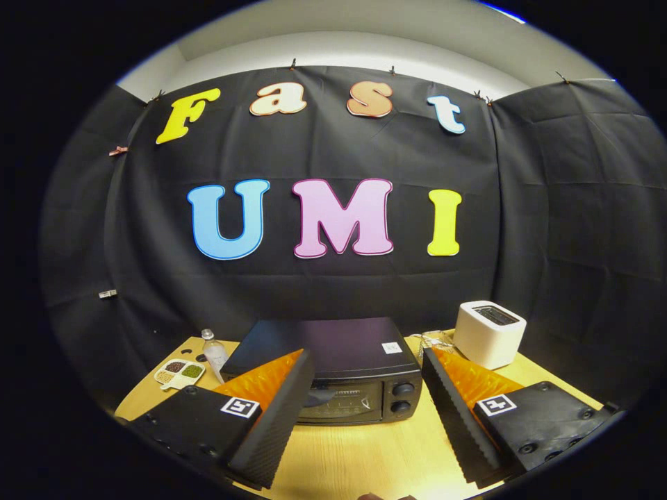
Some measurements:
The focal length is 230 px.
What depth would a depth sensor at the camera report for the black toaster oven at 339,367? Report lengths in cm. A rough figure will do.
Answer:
30
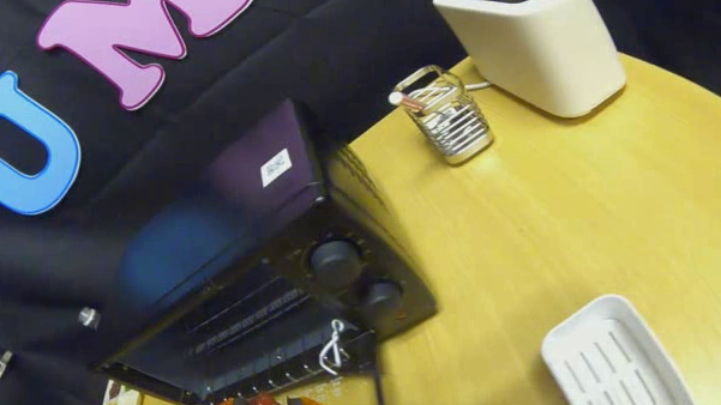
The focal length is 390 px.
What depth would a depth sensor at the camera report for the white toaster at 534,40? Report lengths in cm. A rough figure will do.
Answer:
34
